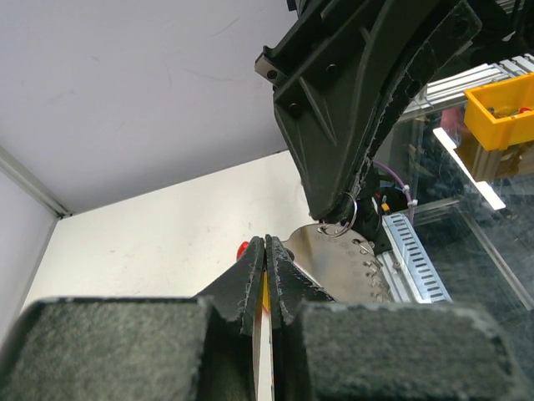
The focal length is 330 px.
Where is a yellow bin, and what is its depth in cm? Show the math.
Location: (511, 95)
Edges: (495, 82), (511, 145)
Apparent size = √((511 - 495)² + (145 - 82)²) = 65 px
True size ≈ 13.2 cm
Depth = focal length · true size / apparent size = 330 · 13.2 / 65 = 67.0 cm
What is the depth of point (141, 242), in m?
0.738
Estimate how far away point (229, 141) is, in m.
0.822
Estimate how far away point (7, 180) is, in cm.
80.0
